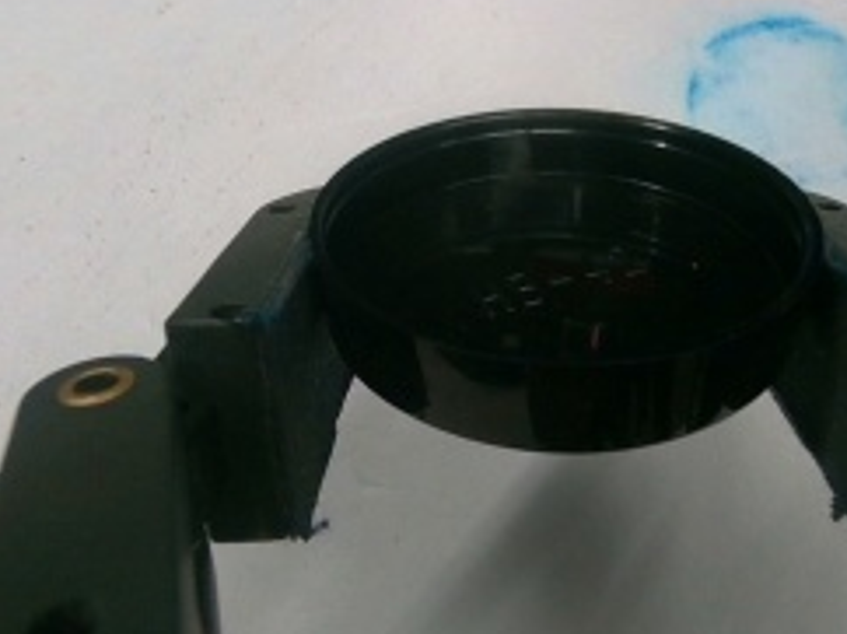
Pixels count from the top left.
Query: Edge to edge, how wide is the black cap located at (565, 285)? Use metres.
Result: 0.057m.
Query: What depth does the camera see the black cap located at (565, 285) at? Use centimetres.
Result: 10.2cm.
